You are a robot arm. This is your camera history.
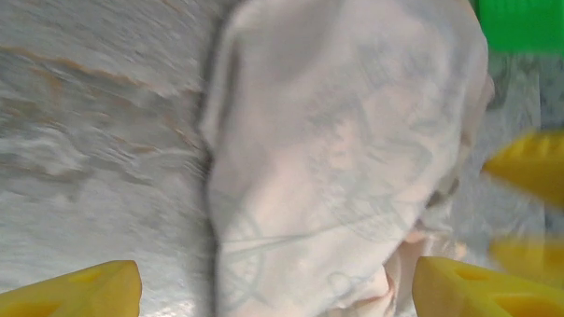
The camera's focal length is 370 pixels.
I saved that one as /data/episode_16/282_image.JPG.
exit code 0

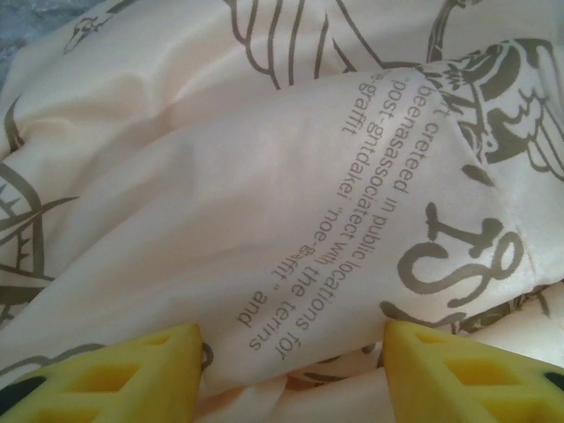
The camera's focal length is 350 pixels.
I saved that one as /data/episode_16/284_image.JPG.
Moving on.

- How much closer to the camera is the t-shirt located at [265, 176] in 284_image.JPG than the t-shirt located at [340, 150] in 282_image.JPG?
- 10.1 cm
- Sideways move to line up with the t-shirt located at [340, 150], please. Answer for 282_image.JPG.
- right 3.6 cm
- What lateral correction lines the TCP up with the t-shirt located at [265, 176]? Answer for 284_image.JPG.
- left 0.8 cm
